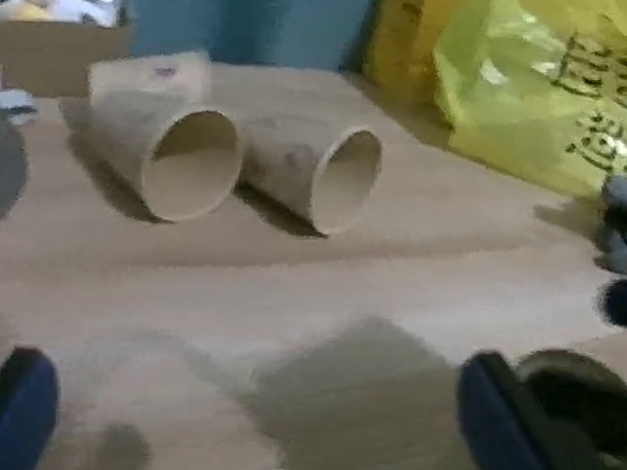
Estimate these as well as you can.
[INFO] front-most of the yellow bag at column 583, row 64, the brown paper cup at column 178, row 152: brown paper cup
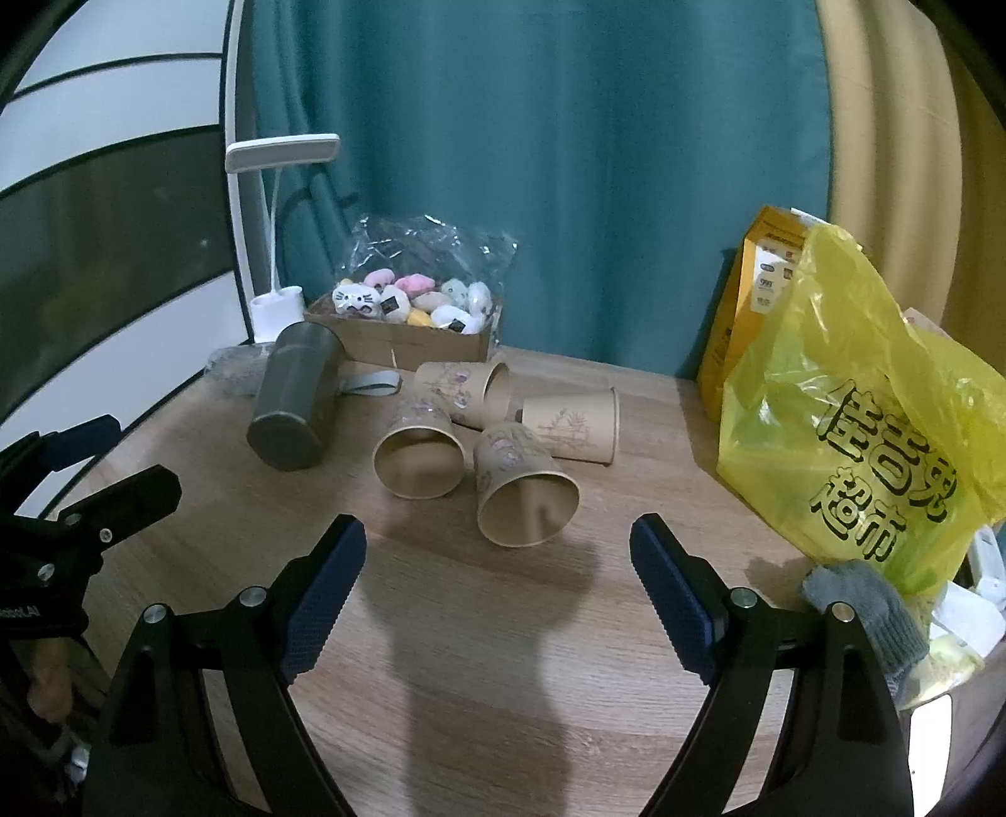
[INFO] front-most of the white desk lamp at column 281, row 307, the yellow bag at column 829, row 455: yellow bag
